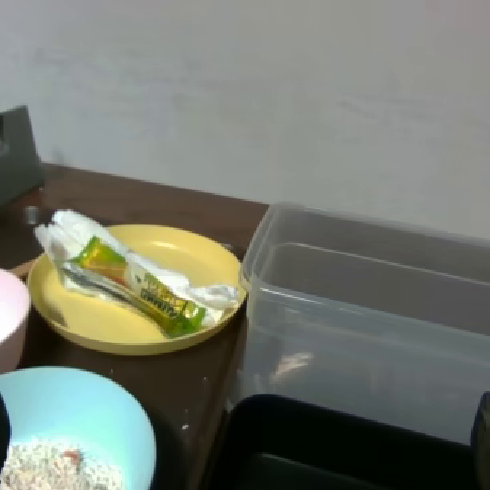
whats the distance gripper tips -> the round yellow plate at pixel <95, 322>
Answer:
308 millimeters.
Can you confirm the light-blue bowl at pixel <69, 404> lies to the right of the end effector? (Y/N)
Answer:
N.
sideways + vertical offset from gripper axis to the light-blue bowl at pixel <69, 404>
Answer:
96 millimeters to the left and 117 millimeters down.
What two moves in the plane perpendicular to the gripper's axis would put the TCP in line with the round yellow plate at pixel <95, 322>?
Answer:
114 millimeters to the left and 133 millimeters down.
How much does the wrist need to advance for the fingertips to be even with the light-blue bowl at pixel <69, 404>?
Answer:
139 millimeters.
